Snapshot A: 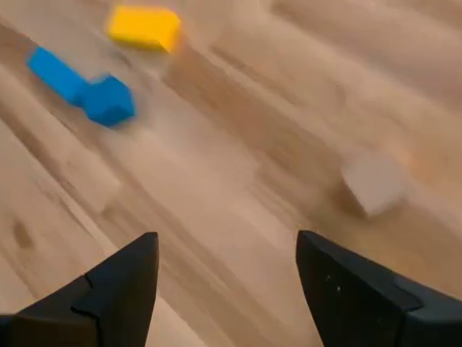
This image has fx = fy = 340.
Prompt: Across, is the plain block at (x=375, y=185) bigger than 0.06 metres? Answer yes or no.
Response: no

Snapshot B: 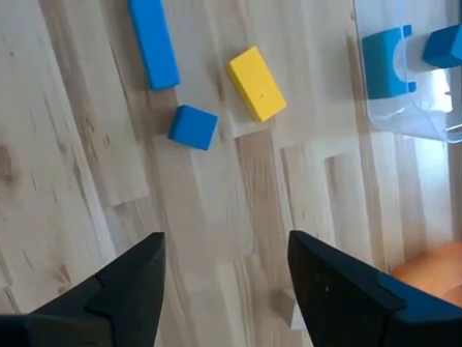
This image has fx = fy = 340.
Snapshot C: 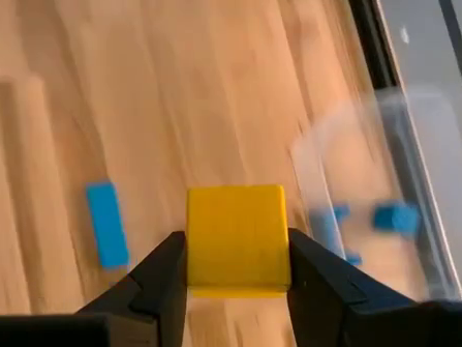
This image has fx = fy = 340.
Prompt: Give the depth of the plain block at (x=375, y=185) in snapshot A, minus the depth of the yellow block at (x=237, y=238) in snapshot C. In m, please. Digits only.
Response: 0.113

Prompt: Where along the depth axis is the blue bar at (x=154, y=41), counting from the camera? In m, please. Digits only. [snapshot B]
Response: 0.268

